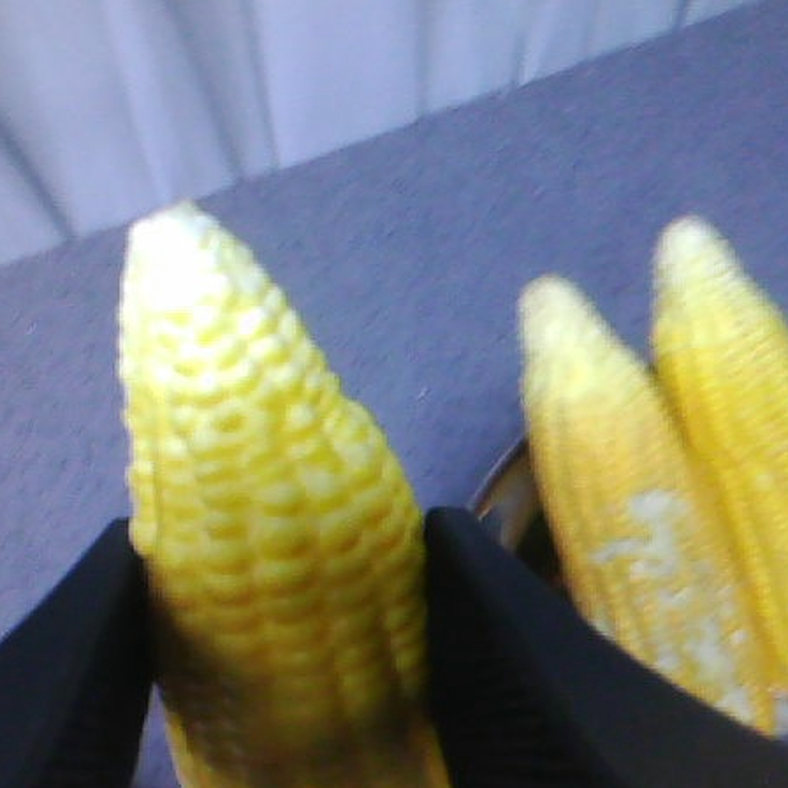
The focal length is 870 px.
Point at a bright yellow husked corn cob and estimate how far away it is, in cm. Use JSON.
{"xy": [277, 521], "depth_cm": 10.7}
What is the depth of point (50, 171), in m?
0.542
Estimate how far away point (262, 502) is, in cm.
10.6
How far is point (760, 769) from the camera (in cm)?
6.2
